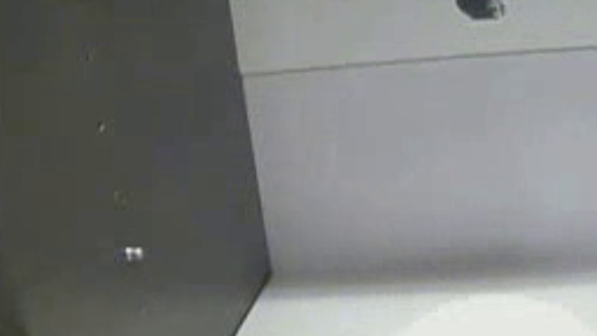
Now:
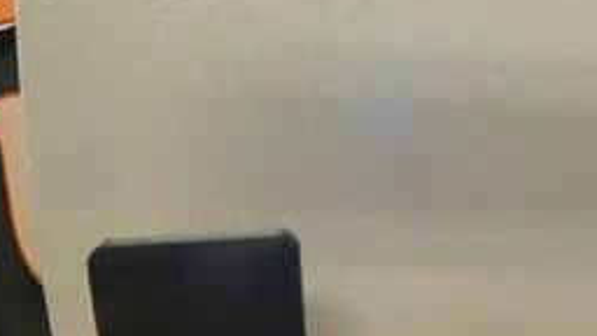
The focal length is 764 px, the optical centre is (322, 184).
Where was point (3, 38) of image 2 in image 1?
out of view
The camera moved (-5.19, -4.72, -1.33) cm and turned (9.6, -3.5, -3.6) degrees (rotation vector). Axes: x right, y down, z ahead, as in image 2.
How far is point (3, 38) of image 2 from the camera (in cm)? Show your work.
Match in image 1: out of view, so can't triangulate
Depth by eye ≈ 85.0 cm
